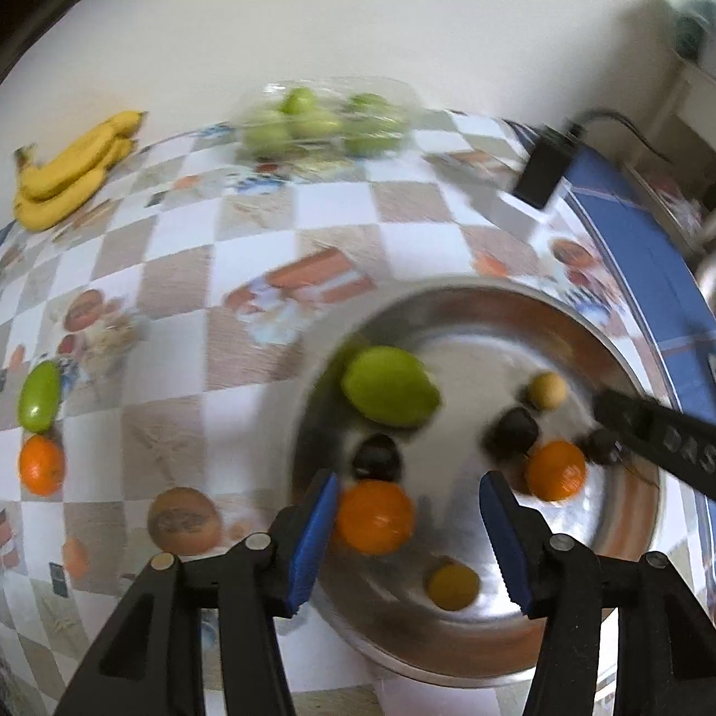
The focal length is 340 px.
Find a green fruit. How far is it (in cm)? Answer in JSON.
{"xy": [386, 381], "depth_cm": 16.7}
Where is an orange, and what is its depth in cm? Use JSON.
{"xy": [377, 515], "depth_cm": 14.7}
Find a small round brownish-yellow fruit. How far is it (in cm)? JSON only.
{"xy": [548, 389], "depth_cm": 19.7}
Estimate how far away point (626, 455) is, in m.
0.197
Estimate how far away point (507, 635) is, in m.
0.150
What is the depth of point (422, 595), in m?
0.162
